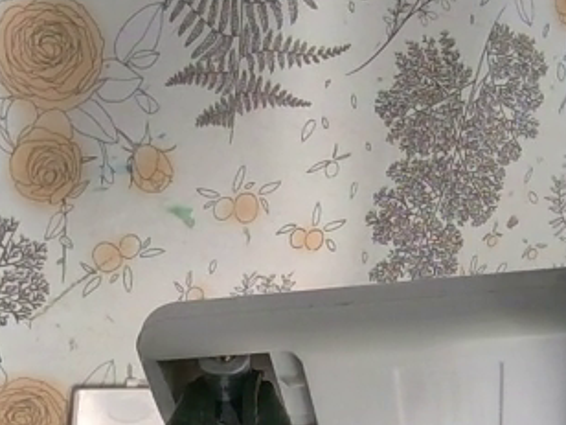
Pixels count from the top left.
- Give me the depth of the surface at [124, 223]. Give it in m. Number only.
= 0.28
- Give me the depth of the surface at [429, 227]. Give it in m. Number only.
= 0.34
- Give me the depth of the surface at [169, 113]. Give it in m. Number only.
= 0.28
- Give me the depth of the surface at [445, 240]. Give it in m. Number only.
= 0.35
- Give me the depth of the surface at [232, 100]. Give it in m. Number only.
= 0.29
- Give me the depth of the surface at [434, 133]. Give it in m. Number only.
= 0.33
